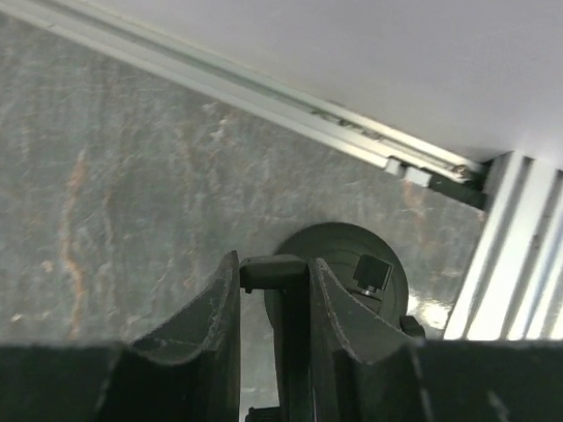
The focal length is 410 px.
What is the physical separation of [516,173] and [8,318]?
0.438 metres

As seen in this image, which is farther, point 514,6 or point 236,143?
point 236,143

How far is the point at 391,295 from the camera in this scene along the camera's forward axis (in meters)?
0.316

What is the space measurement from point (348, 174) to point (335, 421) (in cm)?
27.6

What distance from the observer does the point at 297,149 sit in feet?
1.119

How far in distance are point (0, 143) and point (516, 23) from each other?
0.389 m

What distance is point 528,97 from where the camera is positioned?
0.256 meters

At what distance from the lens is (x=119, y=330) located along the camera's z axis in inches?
12.90

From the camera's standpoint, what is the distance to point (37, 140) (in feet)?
1.131

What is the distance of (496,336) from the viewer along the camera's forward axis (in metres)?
0.323

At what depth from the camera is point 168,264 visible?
333 mm

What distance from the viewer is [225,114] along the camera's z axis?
13.59 inches

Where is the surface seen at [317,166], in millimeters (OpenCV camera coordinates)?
(30, -38, 339)

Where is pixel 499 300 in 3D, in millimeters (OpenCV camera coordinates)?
(177, 73, 326)

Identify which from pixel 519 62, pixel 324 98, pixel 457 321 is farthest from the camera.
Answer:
pixel 324 98

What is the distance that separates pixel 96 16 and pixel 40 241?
0.674 feet

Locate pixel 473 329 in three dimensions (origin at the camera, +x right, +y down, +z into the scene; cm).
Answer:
(15.5, 9.6, 32.4)

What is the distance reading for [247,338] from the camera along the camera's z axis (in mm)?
326

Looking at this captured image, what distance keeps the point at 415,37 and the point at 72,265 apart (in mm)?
308

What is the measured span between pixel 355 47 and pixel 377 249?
152 mm

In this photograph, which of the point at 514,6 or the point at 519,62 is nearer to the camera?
the point at 514,6

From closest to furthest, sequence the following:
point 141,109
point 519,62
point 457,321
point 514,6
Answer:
point 514,6, point 519,62, point 457,321, point 141,109
